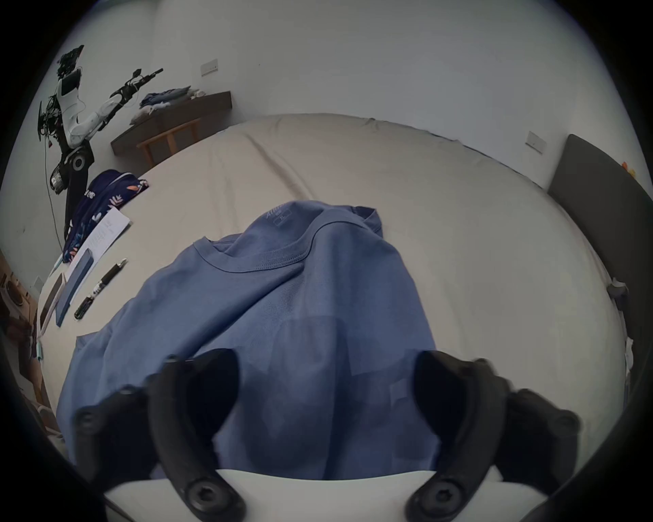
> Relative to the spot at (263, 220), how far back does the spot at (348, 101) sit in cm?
63.5 cm
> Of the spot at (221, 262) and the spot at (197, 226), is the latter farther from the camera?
yes
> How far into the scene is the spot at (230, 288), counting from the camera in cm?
14.8 cm
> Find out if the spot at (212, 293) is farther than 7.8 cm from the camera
yes
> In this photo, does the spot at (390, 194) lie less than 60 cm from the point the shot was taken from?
yes
